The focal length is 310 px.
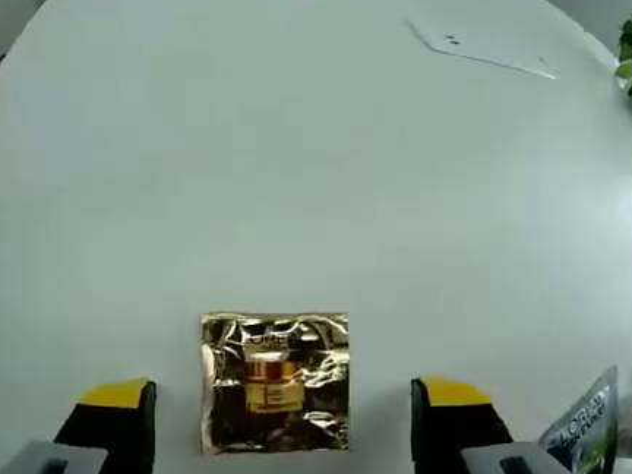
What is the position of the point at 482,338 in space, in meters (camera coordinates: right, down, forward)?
(0.090, 0.053, 0.142)

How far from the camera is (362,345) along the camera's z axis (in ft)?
0.433

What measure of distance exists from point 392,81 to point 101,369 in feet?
0.825

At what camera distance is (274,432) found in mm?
112

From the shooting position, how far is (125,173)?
144 mm

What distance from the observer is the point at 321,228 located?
0.149 metres

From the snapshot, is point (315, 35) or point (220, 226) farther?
point (315, 35)

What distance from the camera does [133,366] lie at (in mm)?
112

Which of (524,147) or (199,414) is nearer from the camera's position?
(199,414)

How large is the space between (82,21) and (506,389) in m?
0.479

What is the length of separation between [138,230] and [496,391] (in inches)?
8.11

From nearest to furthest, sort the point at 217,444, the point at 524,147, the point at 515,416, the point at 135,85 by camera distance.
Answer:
the point at 217,444 → the point at 515,416 → the point at 135,85 → the point at 524,147

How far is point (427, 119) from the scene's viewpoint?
0.627 feet

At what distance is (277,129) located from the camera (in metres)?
0.167

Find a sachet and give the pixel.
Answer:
(587, 426)

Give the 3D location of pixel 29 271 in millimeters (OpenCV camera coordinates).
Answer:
(-155, 18, 114)

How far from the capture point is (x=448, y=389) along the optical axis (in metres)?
0.089

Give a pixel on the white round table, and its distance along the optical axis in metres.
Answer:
[280,141], 0.164 metres

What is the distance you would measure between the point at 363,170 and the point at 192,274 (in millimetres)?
103

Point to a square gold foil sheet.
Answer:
(275, 382)
